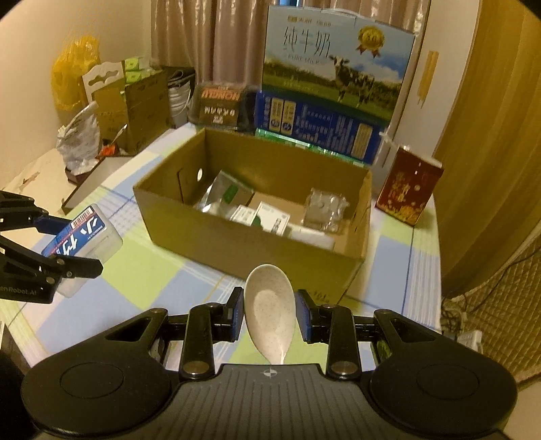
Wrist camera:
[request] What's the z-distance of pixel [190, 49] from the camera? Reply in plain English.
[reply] From the lens, pixel [190, 49] is about 139.5 cm away.
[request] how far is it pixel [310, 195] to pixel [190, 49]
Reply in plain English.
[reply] Pixel [310, 195] and pixel [190, 49] sit about 169.9 cm from each other.
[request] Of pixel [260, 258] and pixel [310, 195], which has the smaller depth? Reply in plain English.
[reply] In this photo, of pixel [260, 258] and pixel [310, 195], the one closer to the camera is pixel [260, 258].
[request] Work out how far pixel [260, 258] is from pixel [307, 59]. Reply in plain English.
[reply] The distance from pixel [260, 258] to pixel [307, 59] is 37.7 cm.
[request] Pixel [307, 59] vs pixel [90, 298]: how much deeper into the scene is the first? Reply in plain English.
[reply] Pixel [307, 59] sits deeper in the scene than pixel [90, 298], by 5.8 cm.
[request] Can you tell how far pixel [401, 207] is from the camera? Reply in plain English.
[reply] Measured from the camera, pixel [401, 207] is 49.7 cm away.
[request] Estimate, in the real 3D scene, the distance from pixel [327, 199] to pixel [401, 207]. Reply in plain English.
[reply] The direct distance between pixel [327, 199] and pixel [401, 207] works out to 18.3 cm.
